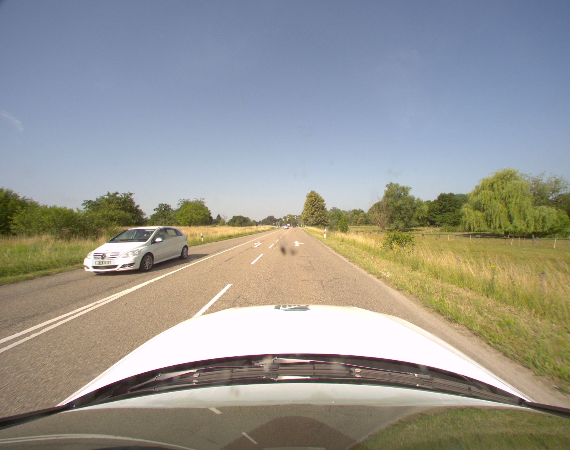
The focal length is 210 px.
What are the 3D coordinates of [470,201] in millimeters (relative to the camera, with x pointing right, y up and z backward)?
(39076, 4807, -45955)

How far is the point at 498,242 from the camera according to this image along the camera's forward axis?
31476mm

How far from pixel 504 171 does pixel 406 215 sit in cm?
2935

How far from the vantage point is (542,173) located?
52724mm

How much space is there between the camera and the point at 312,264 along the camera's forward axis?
8.06 m

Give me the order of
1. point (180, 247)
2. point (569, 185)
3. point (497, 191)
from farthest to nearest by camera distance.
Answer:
1. point (569, 185)
2. point (497, 191)
3. point (180, 247)

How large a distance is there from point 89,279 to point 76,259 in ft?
19.0

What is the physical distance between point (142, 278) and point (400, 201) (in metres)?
76.1

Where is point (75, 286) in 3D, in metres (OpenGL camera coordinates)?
(-5.64, -1.64, -5.62)

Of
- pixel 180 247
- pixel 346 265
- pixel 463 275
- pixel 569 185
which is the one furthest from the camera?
pixel 569 185

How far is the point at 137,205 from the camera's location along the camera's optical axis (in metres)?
50.5

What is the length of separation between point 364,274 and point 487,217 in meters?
52.4

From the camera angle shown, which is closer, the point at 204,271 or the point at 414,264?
the point at 204,271

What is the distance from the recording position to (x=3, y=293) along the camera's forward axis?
5154 millimetres

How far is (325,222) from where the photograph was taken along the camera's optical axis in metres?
76.8

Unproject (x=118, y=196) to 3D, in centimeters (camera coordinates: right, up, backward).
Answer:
(-3660, 578, -4577)

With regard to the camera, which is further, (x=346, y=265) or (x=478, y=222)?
(x=478, y=222)

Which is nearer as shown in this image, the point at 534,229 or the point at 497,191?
the point at 534,229

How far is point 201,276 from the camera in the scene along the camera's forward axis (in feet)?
21.3

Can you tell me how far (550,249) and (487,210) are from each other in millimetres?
21154

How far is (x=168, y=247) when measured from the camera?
28.8 feet

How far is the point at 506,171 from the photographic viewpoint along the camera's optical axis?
4106 centimetres

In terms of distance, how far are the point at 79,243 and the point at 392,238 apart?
26.5 meters
